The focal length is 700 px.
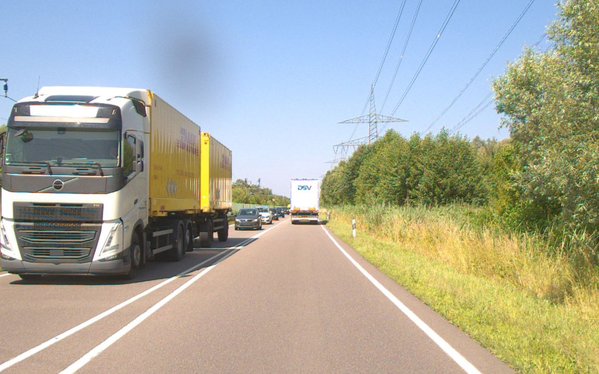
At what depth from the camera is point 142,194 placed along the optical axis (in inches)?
601

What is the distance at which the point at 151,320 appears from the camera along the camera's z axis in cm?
953

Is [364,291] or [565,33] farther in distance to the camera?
[565,33]

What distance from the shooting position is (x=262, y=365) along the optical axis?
6.89 metres

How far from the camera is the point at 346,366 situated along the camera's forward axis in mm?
6734

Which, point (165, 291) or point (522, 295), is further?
point (165, 291)

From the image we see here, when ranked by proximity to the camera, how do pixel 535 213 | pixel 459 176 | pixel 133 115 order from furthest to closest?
pixel 459 176
pixel 535 213
pixel 133 115

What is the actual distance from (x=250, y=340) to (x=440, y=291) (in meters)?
4.95

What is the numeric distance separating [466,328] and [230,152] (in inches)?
958

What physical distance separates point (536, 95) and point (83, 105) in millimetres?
11612

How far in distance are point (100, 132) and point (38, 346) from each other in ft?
24.6

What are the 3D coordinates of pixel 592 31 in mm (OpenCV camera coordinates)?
(5810, -2939, 13837)

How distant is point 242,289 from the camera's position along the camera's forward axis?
42.9ft

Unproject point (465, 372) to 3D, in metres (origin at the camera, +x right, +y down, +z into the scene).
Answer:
(1.56, 1.66, 6.51)

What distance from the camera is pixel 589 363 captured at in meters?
6.57

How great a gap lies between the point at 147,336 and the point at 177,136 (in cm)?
1119

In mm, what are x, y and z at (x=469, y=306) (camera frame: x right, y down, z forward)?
(2488, 1668, 10165)

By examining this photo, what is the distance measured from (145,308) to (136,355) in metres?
3.37

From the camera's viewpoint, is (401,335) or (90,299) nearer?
(401,335)

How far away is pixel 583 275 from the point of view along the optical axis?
10.7 m

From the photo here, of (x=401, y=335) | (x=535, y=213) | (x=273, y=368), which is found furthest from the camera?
(x=535, y=213)

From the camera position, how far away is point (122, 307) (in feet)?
35.4

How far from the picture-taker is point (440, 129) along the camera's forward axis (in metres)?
46.4
